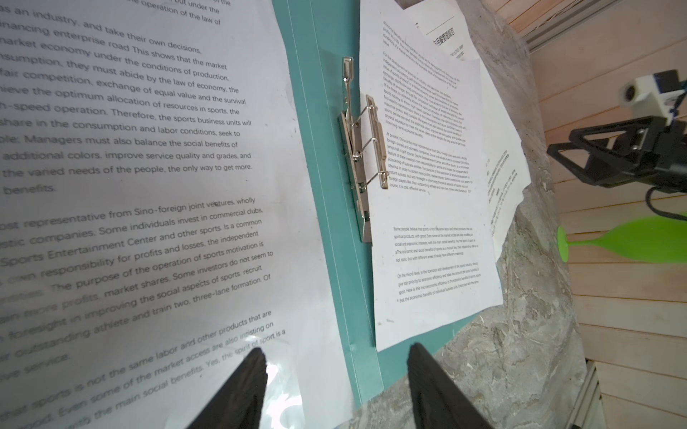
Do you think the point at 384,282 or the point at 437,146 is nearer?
the point at 384,282

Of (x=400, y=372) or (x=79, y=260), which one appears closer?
(x=79, y=260)

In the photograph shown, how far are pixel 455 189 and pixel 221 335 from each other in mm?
267

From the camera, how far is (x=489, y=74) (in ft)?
1.293

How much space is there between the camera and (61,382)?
94 millimetres

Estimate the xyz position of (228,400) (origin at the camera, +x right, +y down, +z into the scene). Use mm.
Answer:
(-30, 47, 67)

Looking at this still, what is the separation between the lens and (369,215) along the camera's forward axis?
0.194 metres

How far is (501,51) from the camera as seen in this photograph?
0.444m

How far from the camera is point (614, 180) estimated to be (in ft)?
1.140

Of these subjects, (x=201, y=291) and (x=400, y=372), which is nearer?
(x=201, y=291)

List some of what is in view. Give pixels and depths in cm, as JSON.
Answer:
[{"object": "files", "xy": [149, 147], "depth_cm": 11.9}]

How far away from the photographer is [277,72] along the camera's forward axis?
164 millimetres

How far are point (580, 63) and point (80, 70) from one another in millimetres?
840

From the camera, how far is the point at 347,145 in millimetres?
186

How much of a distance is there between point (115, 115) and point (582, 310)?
2.822 feet

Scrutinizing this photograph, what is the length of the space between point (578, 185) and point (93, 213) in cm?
81.7

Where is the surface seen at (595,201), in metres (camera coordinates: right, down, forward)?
(0.588, -0.042, 0.543)

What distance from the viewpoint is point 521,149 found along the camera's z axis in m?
0.443
